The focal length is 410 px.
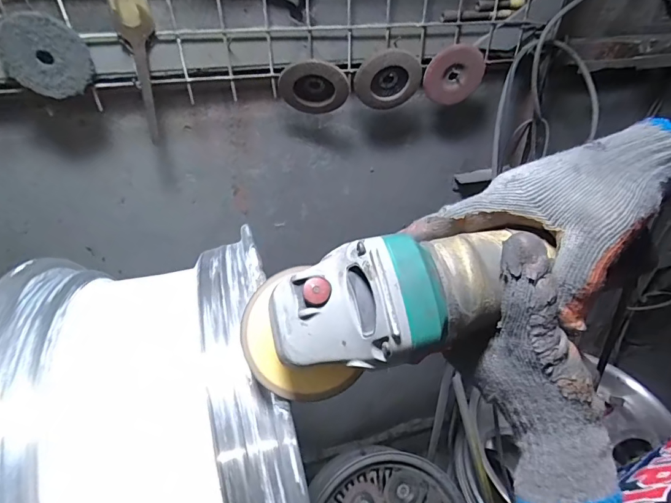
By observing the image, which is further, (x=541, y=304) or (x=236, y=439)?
(x=236, y=439)

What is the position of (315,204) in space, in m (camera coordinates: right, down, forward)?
(-0.034, -0.086, 0.752)

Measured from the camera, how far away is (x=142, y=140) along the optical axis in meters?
0.618

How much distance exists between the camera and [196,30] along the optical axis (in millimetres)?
514

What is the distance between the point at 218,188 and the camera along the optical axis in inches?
27.39

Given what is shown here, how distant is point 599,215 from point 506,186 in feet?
0.177

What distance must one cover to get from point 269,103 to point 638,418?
107.8 centimetres

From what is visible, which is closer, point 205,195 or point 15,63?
point 15,63

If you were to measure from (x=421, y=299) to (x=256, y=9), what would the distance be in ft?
1.530

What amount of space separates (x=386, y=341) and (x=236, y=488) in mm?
159

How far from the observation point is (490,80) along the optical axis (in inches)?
25.77

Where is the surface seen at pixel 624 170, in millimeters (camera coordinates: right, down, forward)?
(169, -47, 225)

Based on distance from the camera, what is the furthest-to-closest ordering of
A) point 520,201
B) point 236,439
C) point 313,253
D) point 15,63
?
point 313,253
point 15,63
point 236,439
point 520,201

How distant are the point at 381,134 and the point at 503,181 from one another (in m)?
0.478

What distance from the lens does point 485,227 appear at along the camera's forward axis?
25.1 centimetres

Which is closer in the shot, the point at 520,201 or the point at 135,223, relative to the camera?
the point at 520,201

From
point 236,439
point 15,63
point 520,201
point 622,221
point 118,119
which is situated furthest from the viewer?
point 118,119

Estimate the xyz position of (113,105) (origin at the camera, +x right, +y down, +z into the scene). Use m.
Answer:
(-0.297, -0.198, 0.577)

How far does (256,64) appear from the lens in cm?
55.0

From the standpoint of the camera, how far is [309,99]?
1.955 feet

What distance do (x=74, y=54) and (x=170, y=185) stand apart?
0.223 meters

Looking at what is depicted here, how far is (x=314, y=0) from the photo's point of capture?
20.59 inches

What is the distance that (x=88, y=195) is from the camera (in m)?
0.651
